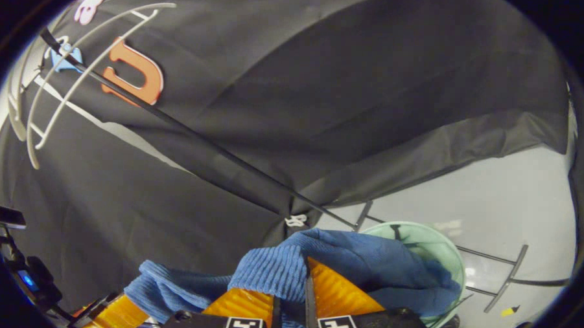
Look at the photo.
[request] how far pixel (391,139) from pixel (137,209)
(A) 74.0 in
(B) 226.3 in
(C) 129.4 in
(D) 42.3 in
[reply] (D)
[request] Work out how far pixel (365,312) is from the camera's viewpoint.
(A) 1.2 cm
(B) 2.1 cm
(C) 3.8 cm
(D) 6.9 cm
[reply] (D)
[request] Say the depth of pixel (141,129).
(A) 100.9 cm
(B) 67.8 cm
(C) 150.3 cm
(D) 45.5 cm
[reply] (B)
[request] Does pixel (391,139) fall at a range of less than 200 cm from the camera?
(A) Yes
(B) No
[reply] (A)
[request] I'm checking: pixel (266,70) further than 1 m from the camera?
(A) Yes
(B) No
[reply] (B)
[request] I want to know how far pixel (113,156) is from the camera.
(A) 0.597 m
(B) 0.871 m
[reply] (A)
